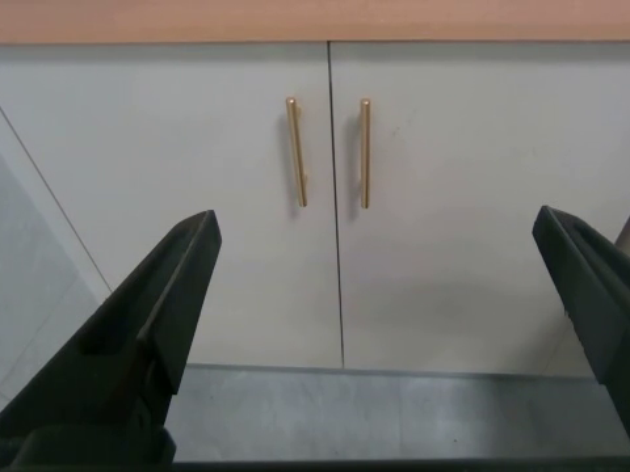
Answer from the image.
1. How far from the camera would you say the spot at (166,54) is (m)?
0.469 m from the camera.
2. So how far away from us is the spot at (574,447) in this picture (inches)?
Looks like 31.8 in.
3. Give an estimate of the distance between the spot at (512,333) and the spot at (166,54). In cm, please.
Somewhere around 69.6 cm.
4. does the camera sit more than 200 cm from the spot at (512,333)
no
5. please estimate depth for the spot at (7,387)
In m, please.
It's 0.613 m away.
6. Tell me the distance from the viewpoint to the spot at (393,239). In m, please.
Approximately 0.621 m.
